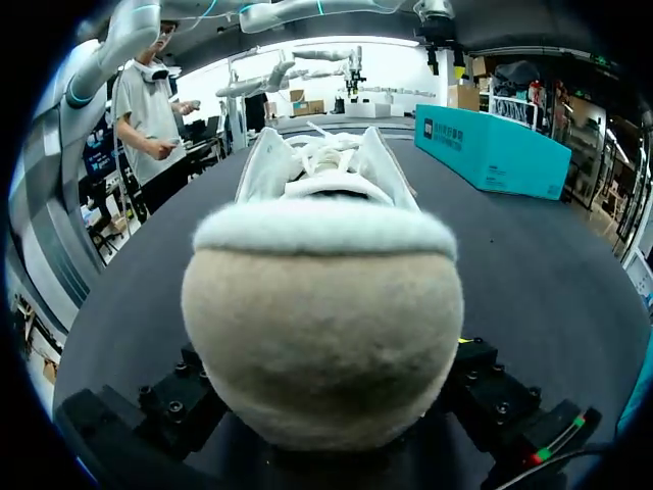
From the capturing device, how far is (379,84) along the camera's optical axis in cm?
287.7

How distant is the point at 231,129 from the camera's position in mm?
1657

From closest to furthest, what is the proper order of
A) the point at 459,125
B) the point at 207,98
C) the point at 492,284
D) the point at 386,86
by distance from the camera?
the point at 492,284 < the point at 459,125 < the point at 207,98 < the point at 386,86

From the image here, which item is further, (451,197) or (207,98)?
(207,98)

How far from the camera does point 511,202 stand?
0.283 meters

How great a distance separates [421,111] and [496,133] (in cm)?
31.8

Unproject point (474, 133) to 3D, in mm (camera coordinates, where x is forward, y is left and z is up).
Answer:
(286, -241, 212)

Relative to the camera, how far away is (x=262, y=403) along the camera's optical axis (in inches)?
1.58

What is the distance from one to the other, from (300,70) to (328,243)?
2383 mm

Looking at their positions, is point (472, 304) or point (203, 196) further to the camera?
point (203, 196)

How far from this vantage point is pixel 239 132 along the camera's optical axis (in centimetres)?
169.9

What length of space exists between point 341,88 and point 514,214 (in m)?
4.172

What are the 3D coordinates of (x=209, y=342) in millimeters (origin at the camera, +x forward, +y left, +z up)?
(39, 30, -21)

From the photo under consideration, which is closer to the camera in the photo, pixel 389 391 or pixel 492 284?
pixel 389 391

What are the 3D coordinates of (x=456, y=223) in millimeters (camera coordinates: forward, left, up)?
(234, -142, 35)

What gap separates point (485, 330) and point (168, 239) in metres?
0.389

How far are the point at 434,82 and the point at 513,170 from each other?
4.150 m

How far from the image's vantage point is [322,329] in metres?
0.038

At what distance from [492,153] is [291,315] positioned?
39.3cm

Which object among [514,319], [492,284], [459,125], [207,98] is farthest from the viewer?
[207,98]

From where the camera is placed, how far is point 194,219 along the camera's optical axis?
281mm

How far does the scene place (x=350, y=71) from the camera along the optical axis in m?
1.159

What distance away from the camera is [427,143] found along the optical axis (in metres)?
0.502
